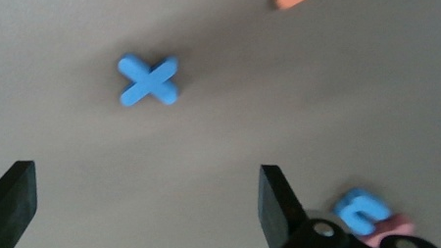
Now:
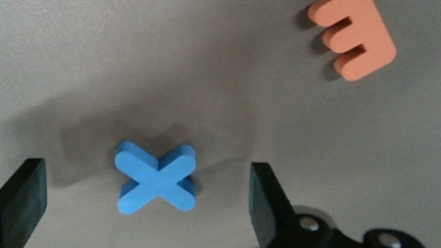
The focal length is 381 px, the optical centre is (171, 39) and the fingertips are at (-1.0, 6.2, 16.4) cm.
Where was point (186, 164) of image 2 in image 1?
[170, 69]
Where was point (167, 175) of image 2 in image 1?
[155, 77]
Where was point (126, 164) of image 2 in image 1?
[127, 69]
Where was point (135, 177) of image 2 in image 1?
[133, 78]
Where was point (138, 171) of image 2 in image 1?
[135, 74]
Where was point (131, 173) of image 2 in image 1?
[130, 75]
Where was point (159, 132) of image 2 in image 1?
[151, 47]
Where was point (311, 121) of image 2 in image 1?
[259, 39]
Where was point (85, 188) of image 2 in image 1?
[97, 88]
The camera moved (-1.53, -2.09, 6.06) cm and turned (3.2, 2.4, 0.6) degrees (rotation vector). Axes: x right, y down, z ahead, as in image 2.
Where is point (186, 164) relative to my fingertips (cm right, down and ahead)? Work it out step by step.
Same point in image 1: (170, 69)
Lens distortion: small
Without the rotation = (170, 69) rotated by (-3.2, -2.4, -0.6) degrees = (154, 91)
Shift in y = 91 − 164 = -73 px
Pixels from centre = 91 − 39 = 52 px
Depth = (focal length × move down − pixels from centre × move ahead) ÷ shift = (381 × (-2.09) − 52 × 6.06) ÷ (-73) = (-796.29 − 315.12) ÷ (-73) = -1111.41 ÷ (-73) = 15.2 cm
Right of the camera = (x − centre x) × depth ÷ focal length = (186 − 171) × 15.2 ÷ 381 = 0.6 cm
Down from the camera = (y − centre y) × depth ÷ focal length = (164 − 39) × 15.2 ÷ 381 = 5.0 cm
From the fingertips = (right, down, depth) − fingertips = (0.6, 5.0, 15.2) − (-1.0, 6.2, 16.4) = (1.6, -1.2, -1.2) cm
Between the fingers? maybe
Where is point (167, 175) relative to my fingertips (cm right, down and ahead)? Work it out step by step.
Same point in image 1: (155, 77)
Lens distortion: small
Without the rotation = (155, 77) rotated by (-3.2, -2.4, -0.6) degrees = (139, 99)
Shift in y = 99 − 175 = -76 px
Pixels from centre = 99 − 39 = 60 px
Depth = (focal length × move down − pixels from centre × move ahead) ÷ shift = (381 × (-2.09) − 60 × 6.06) ÷ (-76) = (-796.29 − 363.6) ÷ (-76) = -1159.89 ÷ (-76) = 15.3 cm
Right of the camera = (x − centre x) × depth ÷ focal length = (167 − 171) × 15.3 ÷ 381 = -0.2 cm
Down from the camera = (y − centre y) × depth ÷ focal length = (175 − 39) × 15.3 ÷ 381 = 5.5 cm
From the fingertips = (right, down, depth) − fingertips = (-0.2, 5.5, 15.3) − (-1.0, 6.2, 16.4) = (0.8, -0.7, -1.1) cm
Between the fingers? yes
